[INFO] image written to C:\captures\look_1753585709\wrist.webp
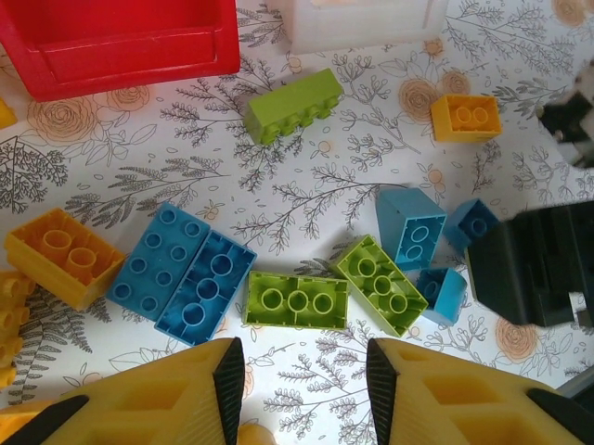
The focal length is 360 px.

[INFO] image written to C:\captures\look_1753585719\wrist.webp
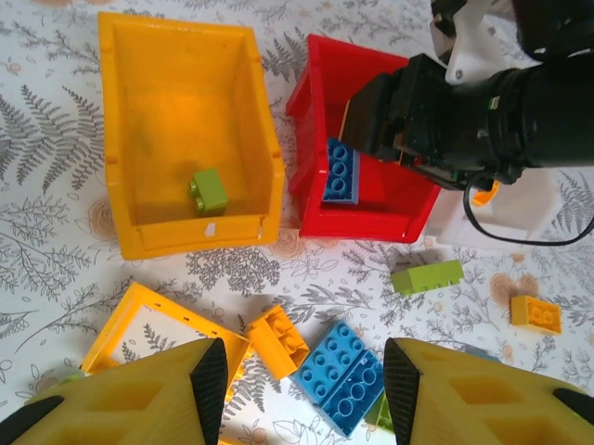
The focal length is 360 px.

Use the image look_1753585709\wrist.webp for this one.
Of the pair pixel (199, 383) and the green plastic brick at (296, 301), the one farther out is the green plastic brick at (296, 301).
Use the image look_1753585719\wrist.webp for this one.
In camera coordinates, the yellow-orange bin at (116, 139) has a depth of 24 cm.
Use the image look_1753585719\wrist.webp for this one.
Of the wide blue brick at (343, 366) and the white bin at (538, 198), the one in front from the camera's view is the wide blue brick.
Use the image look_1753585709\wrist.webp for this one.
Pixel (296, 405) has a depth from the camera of 23 cm.
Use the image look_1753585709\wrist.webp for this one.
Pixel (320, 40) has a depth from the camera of 24 cm.
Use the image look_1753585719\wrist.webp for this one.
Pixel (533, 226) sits 38 cm from the camera.
